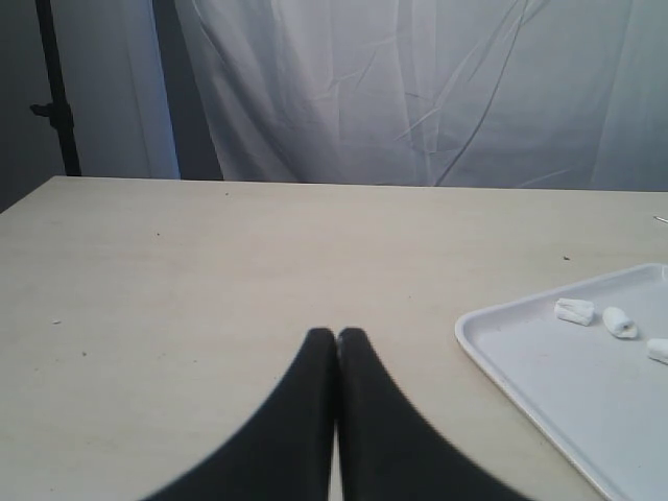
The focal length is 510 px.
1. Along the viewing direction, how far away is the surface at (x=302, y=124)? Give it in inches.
The surface at (x=302, y=124) is at a depth of 31.7 in.
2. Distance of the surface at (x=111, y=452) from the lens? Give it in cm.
The depth of the surface at (x=111, y=452) is 31.9 cm.
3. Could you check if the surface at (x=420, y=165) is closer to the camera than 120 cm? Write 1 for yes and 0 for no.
1
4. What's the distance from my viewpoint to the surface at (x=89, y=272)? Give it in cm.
The z-distance from the camera to the surface at (x=89, y=272) is 49.5 cm.
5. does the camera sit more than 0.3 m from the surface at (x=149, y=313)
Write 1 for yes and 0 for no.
1
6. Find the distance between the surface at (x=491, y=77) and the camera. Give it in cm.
The camera is separated from the surface at (x=491, y=77) by 73.4 cm.
